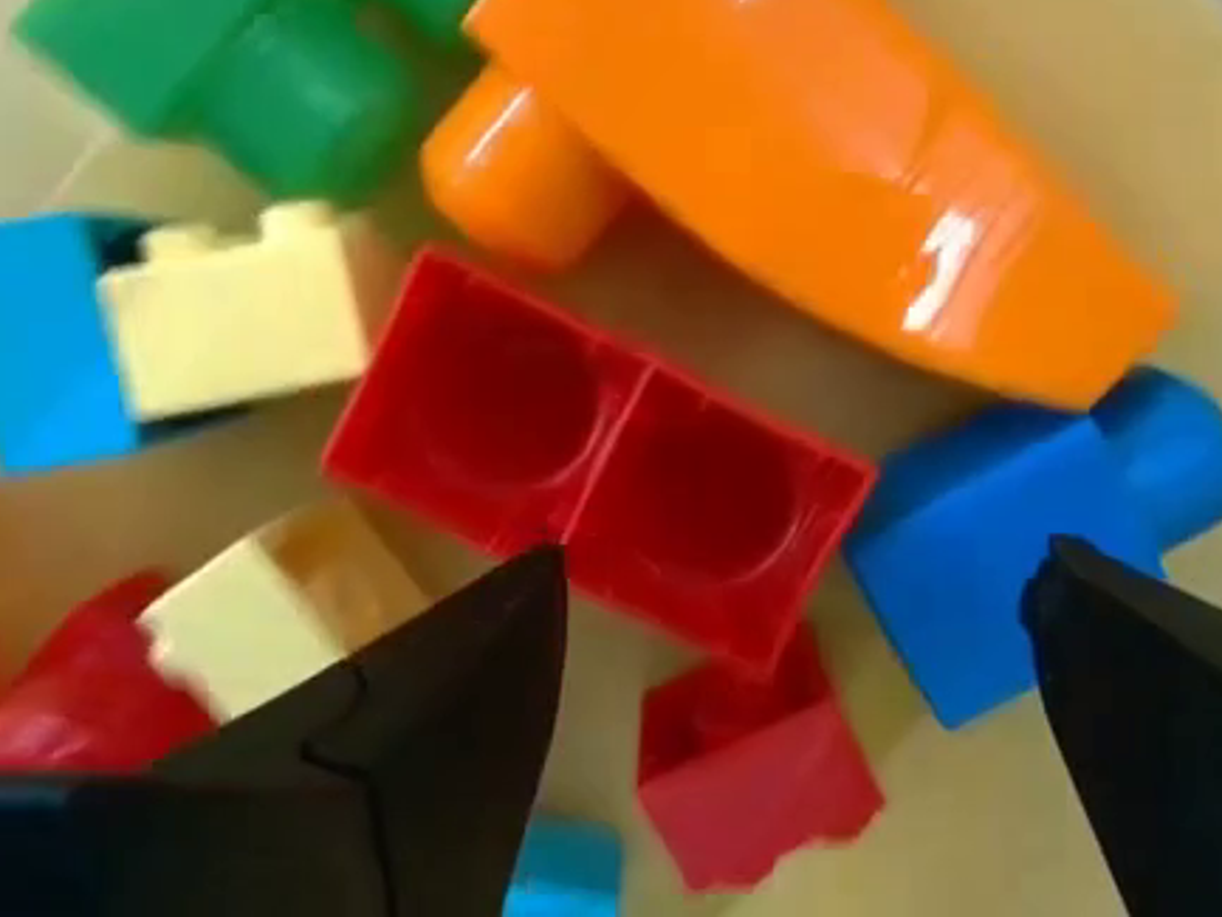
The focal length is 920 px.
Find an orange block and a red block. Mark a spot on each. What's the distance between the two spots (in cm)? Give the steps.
Orange block: at (684, 18), depth: about 11.5 cm
Red block: at (526, 433), depth: about 13.3 cm
Gap across the image: about 5.8 cm
Depth gap = 13.3 - 11.5 = 1.8 cm
Distance = sqrt(gap across the image^2 + depth gap^2) = sqrt(5.8^2 + 1.8^2) = 6.1 cm
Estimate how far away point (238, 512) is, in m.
0.156
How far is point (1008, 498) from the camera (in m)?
0.120
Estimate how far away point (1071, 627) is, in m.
0.093
